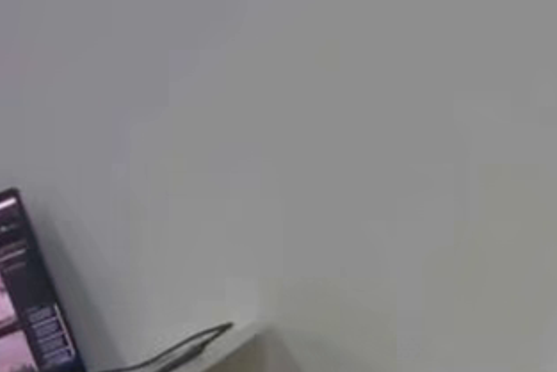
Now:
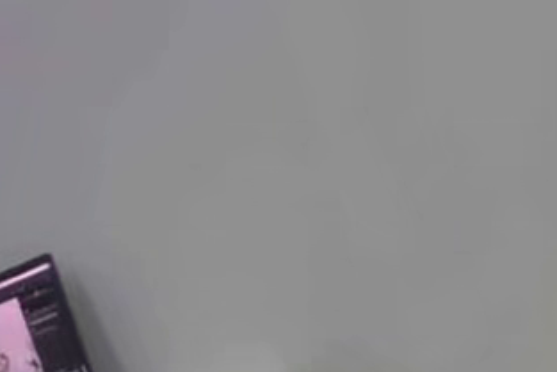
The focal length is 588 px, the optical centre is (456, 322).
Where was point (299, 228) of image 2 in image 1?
[275, 165]
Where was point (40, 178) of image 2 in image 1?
[2, 107]
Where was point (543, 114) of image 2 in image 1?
[526, 50]
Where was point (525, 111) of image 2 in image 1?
[508, 45]
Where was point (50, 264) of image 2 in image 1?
[17, 199]
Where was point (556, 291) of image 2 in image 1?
[534, 233]
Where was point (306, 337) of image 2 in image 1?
[282, 277]
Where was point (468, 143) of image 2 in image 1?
[449, 78]
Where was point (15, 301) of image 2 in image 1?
out of view
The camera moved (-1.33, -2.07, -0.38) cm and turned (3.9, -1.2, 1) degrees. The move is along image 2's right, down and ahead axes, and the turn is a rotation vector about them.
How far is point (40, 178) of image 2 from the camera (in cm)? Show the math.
Same point in image 1: (2, 107)
Lens distortion: too large to triangulate
Depth ≈ 74.9 cm
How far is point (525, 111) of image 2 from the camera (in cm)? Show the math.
Same point in image 1: (508, 45)
Lens distortion: small
With the camera's turn undone = (508, 45) rotated by (-3.9, 1.2, -1) degrees = (514, 91)
Disparity in y = 91 - 111 = -20 px
Pixels from centre = 91 - 322 = -231 px
Depth = (focal length · move down - pixels from centre · move ahead) / disparity = (588 · (-2.07) - (-231) · (-0.38)) / (-20) = (-1217.16 - 87.78) / (-20) = -1304.94 / (-20) = 65.2 cm
